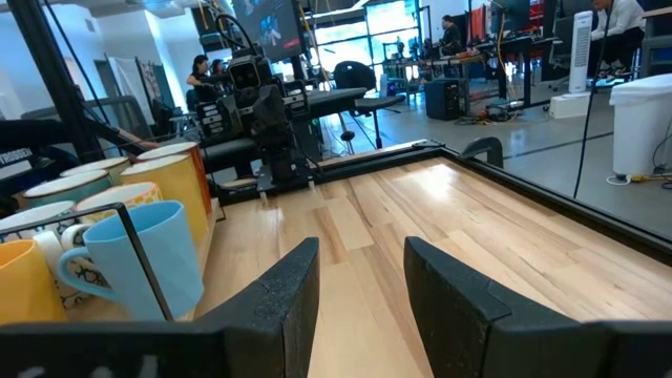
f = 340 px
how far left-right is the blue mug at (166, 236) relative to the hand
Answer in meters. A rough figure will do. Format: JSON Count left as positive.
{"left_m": 0.16}
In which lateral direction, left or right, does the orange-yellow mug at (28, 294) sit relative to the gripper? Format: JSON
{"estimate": "left"}
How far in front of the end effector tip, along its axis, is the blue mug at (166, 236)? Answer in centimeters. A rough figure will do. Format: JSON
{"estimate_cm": 17}
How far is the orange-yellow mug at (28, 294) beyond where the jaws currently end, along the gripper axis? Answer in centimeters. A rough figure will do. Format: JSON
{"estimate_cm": 14}
